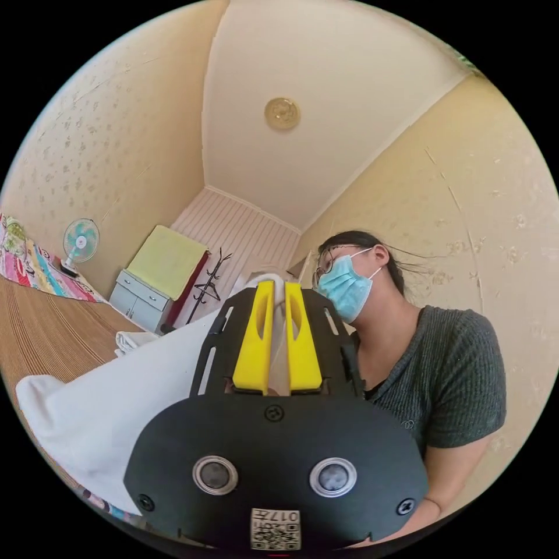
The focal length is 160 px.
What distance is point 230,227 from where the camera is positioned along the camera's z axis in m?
2.90

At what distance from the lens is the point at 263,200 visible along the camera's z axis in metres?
2.85

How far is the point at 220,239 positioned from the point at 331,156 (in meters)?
2.23

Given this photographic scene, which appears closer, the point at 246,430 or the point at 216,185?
the point at 246,430

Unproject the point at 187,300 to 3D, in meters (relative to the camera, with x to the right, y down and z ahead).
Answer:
(-1.505, 0.225, 2.341)

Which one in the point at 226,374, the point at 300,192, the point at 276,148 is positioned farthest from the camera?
the point at 300,192

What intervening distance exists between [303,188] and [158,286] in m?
2.60

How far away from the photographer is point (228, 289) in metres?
2.67

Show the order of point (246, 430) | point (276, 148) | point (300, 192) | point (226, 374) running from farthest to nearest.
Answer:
point (300, 192) → point (276, 148) → point (226, 374) → point (246, 430)

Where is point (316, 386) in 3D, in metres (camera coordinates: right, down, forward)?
(0.014, 0.042, 0.061)

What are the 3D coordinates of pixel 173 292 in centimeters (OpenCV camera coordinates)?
(-149.3, 8.3, 196.0)

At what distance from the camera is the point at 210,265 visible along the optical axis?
260.5cm

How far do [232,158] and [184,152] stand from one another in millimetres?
768

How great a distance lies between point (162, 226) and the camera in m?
2.08

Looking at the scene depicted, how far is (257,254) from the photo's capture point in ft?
9.89

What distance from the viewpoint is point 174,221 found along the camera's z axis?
2473 mm

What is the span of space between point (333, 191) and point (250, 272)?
1938mm

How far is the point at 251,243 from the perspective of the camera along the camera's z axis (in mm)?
3009

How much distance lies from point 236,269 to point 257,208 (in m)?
1.35

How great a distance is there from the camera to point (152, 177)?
138.7 cm

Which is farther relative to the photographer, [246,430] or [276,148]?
[276,148]

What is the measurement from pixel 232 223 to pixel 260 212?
655 mm

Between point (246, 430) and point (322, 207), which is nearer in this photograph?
point (246, 430)
